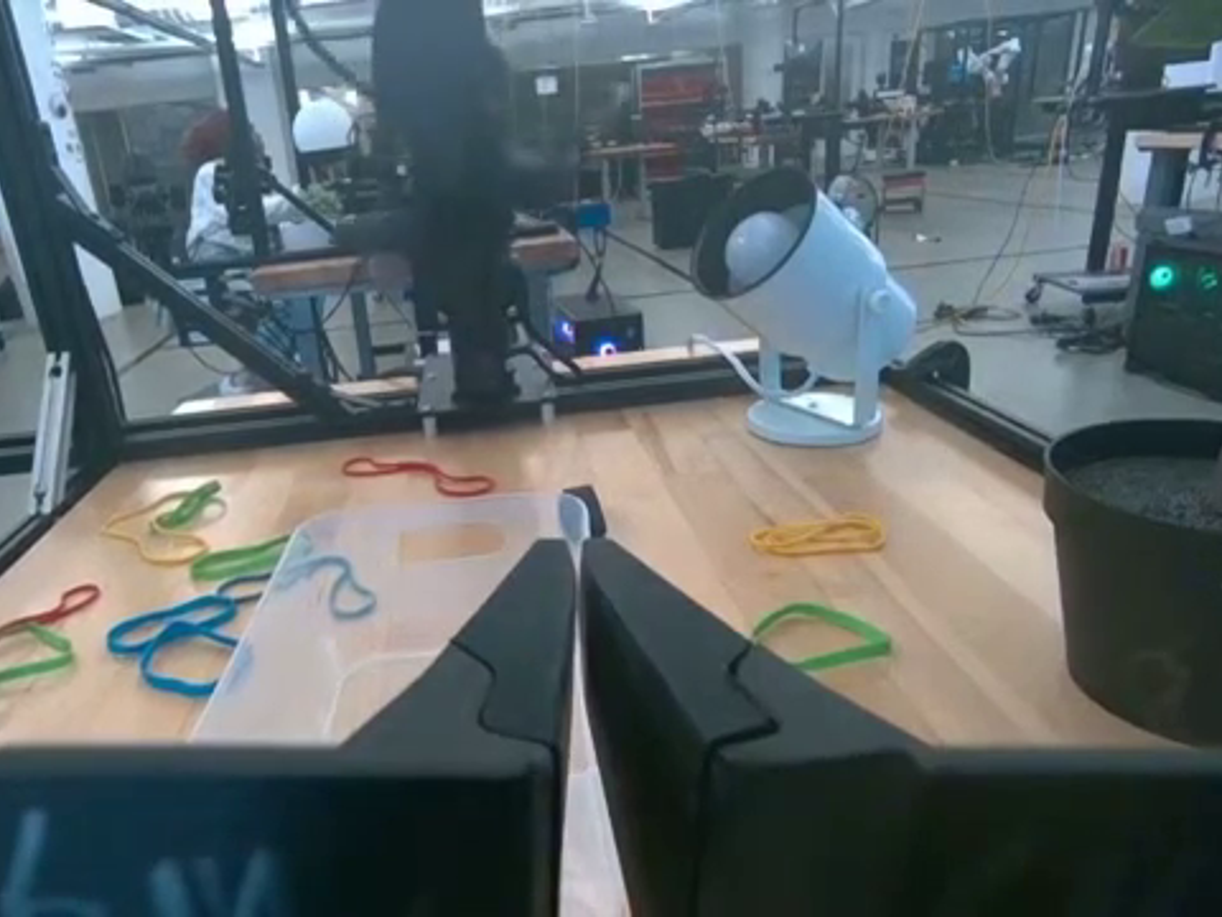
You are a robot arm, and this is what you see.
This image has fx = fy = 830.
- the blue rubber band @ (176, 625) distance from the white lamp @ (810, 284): 47.5 cm
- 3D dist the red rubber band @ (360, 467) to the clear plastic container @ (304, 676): 29.5 cm
